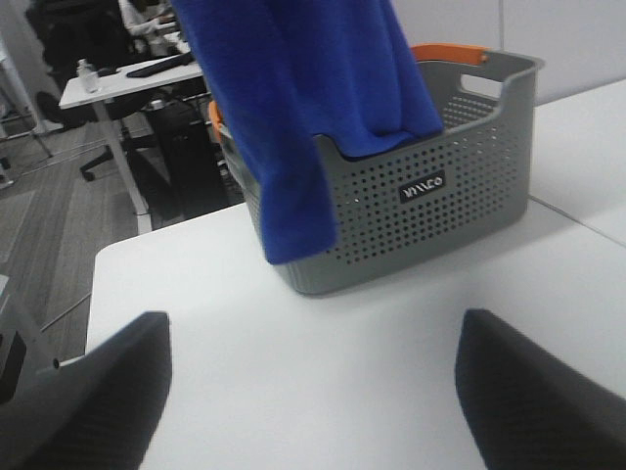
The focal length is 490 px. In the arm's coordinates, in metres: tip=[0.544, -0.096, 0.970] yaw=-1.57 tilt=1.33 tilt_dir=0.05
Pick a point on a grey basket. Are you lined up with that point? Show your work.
Grey basket: pixel (430, 225)
Going straight down, the gripper lands: below the picture
Gap right in the picture ≈ 0.081 m
Gap up in the picture ≈ 0.288 m
Picture right, in the arm's axes = (cos(yaw), sin(yaw)) = (cos(-1.57), sin(-1.57)) = (0.001, -1.000)
Picture up, in the arm's axes = (-sin(yaw), cos(yaw)) = (1.000, 0.001)
Move = gap right * picture right + gap up * picture up = 0.081 * (0.001, -1.000) + 0.288 * (1.000, 0.001) = (0.288, -0.081) m
New position = tip + move = (0.544, -0.096) + (0.288, -0.081) = (0.832, -0.177) m
Length of the move = sqrt(0.288^2 + (-0.081)^2) = 0.299 m
Lined up (within 0.02 m)? 0.299 >= 0.02, so no
